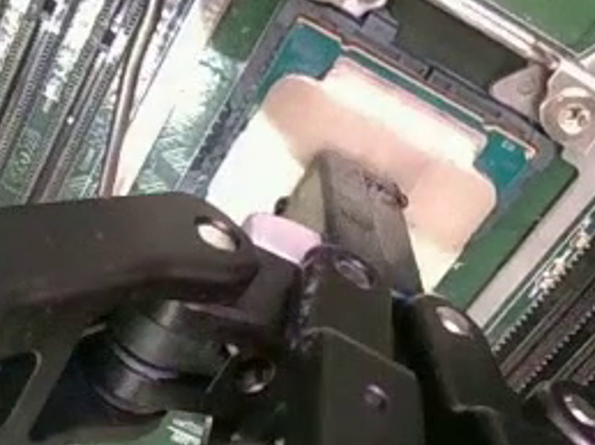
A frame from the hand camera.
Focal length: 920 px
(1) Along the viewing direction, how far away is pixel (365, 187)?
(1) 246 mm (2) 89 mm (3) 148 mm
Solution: 3
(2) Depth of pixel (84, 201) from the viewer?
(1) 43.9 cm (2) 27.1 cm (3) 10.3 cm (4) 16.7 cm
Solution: 3
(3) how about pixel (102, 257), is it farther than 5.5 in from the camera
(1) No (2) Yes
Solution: 1
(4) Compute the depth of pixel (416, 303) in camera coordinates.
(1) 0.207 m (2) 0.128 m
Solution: 2
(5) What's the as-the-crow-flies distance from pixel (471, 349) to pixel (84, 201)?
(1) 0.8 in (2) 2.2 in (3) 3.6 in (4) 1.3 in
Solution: 2
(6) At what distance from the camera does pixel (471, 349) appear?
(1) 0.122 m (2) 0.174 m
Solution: 1
